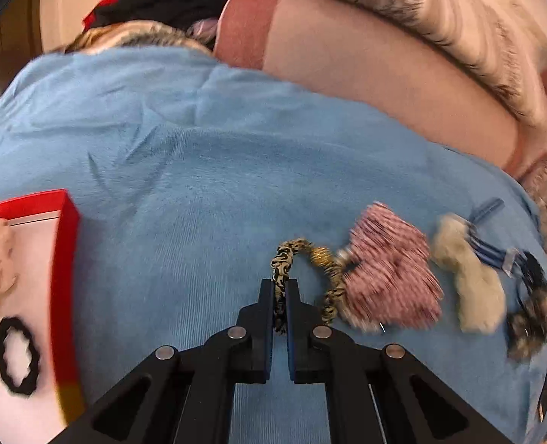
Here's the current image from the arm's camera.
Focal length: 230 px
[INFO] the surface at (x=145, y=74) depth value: 249 millimetres
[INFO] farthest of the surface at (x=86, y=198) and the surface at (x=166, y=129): The surface at (x=166, y=129)
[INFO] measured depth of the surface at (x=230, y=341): 73 millimetres
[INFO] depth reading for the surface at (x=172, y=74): 263 millimetres
